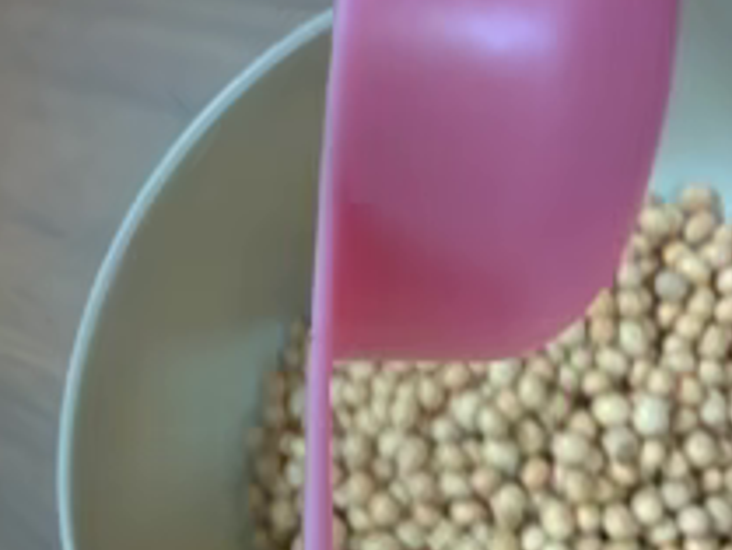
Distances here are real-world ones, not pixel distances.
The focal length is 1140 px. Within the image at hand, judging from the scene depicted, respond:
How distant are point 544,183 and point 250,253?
15.2 centimetres

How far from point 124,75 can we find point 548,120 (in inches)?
12.55

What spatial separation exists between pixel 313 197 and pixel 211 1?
16.4 centimetres

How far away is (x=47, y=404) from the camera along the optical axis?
0.359 metres

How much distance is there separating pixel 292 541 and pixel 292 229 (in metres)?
0.068

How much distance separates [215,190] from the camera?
0.776 ft

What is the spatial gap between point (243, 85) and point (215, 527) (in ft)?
0.302

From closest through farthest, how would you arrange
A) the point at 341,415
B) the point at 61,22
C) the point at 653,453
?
the point at 653,453
the point at 341,415
the point at 61,22

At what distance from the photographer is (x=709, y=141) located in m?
0.224

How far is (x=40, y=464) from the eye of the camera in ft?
1.155

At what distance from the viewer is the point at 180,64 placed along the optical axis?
15.21 inches

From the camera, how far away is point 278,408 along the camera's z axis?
0.825 feet

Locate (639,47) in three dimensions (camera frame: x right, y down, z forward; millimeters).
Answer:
(23, -19, 99)

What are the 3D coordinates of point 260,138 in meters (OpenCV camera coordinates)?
(-0.022, -0.028, 0.237)

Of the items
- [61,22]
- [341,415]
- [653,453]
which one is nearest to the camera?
[653,453]

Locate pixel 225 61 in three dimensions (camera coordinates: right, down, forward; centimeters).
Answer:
(-4.6, -6.9, 37.8)

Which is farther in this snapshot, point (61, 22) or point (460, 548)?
point (61, 22)

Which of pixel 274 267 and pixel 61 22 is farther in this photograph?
pixel 61 22

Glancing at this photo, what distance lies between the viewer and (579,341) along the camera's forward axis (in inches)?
9.02

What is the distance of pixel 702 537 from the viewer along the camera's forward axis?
212 millimetres

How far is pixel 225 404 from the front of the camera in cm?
24.8
